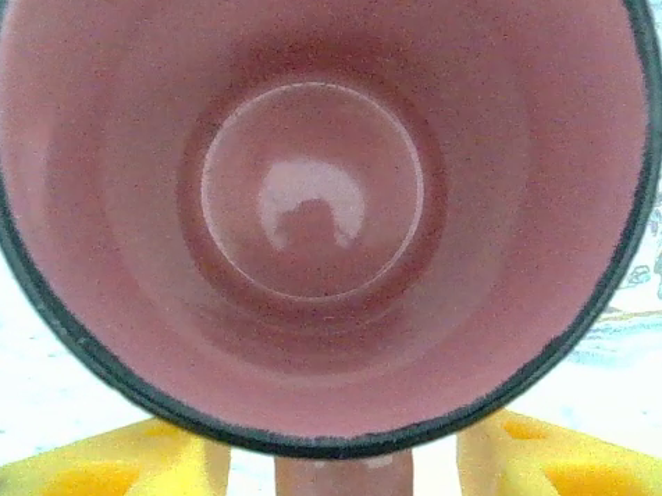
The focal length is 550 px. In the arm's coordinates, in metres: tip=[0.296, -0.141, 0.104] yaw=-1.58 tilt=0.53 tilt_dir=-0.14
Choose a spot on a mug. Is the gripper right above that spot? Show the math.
Mug: pixel (315, 174)
Where the gripper would land: (322, 354)
Gap right in the image ≈ -0.003 m
Gap up in the image ≈ 0.059 m
Image right, in the arm's axes = (cos(yaw), sin(yaw)) = (cos(-1.58), sin(-1.58)) = (-0.009, -1.000)
Image up, in the arm's axes = (-sin(yaw), cos(yaw)) = (1.000, -0.009)
Move = gap right × image right + gap up × image up = -0.003 × (-0.009, -1.000) + 0.059 × (1.000, -0.009) = (0.059, 0.002) m
Target = tip + move = (0.296, -0.141) + (0.059, 0.002) = (0.355, -0.139) m
Distance to move = √(0.059² + 0.002²) = 0.059 m
Lined up (within 0.02 m)? 0.059 ≥ 0.02, so no
